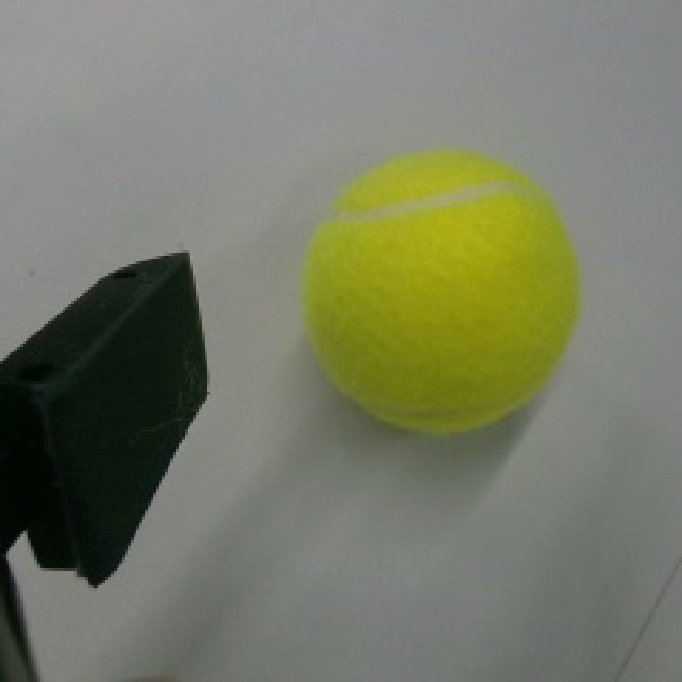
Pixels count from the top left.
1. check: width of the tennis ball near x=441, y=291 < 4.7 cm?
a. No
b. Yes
a.
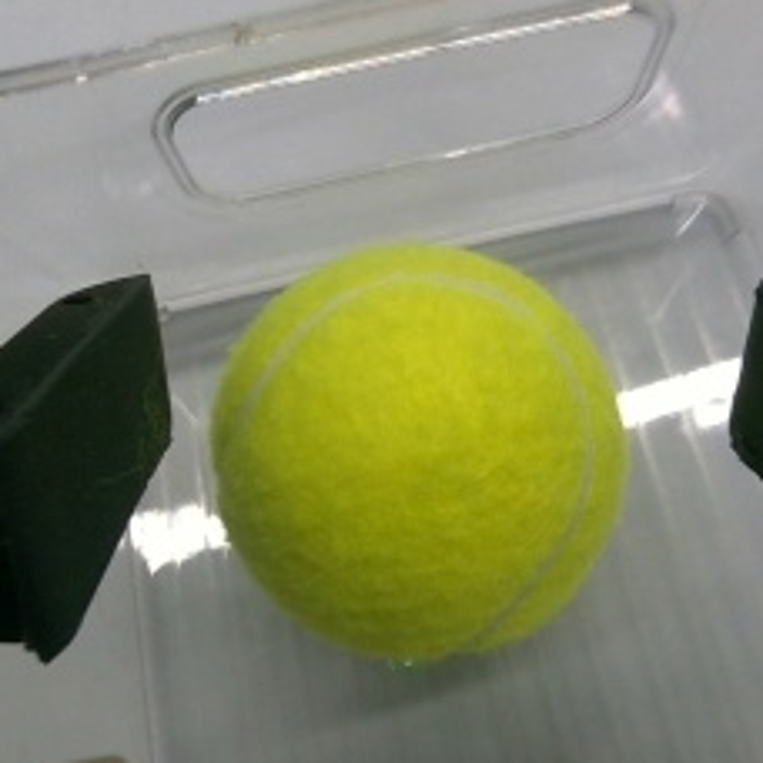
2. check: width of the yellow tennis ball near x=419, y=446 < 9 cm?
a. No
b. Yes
b.
